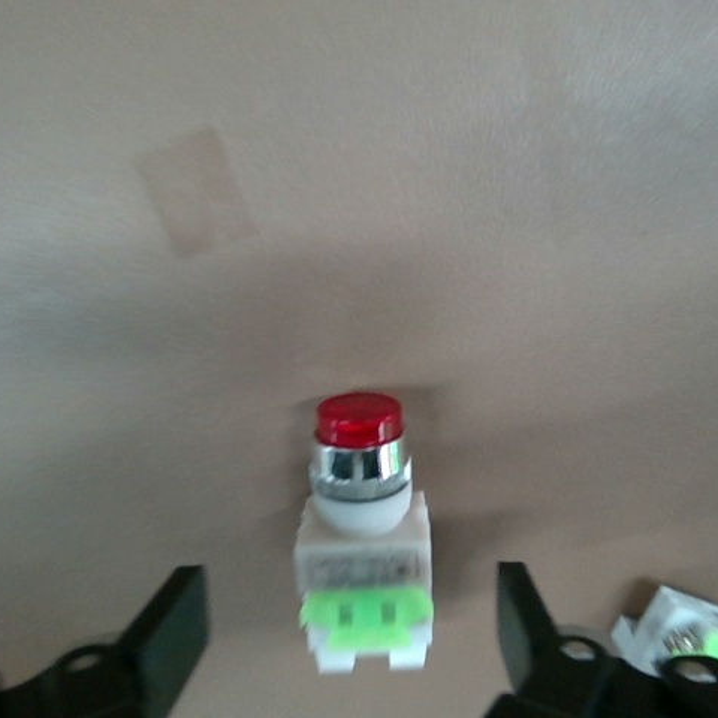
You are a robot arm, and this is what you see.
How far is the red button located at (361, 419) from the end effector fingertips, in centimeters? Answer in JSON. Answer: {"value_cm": 5.1}
